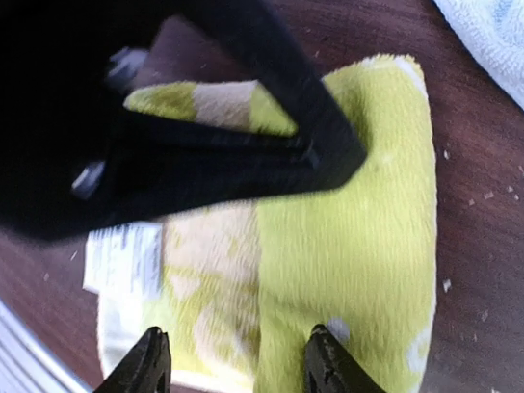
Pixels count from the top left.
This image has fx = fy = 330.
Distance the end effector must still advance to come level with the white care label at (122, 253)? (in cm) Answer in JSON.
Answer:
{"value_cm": 3.1}
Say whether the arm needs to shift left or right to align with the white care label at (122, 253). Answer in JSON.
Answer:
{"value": "left"}
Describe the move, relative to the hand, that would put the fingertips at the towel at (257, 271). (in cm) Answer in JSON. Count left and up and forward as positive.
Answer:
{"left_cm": -0.7, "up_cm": 1.3, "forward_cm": 2.0}
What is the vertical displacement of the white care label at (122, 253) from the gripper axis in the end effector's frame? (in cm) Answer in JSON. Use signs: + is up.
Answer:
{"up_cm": 1.0}
